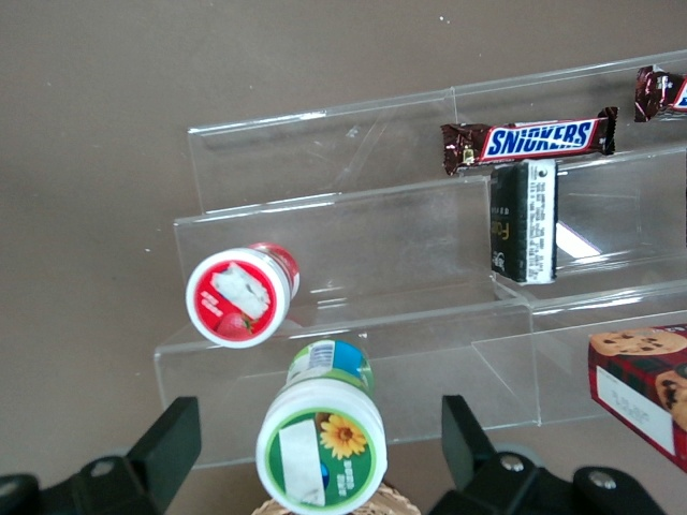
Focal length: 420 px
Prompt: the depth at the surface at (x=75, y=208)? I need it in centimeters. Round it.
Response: 39 cm

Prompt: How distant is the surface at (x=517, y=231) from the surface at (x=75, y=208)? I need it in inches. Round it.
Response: 15 in

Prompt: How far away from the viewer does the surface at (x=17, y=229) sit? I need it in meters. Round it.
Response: 0.39 m

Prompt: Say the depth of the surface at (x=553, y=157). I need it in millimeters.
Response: 338 mm

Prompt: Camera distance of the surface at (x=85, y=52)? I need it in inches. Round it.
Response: 15 in

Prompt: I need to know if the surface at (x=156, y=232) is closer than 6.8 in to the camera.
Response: nope

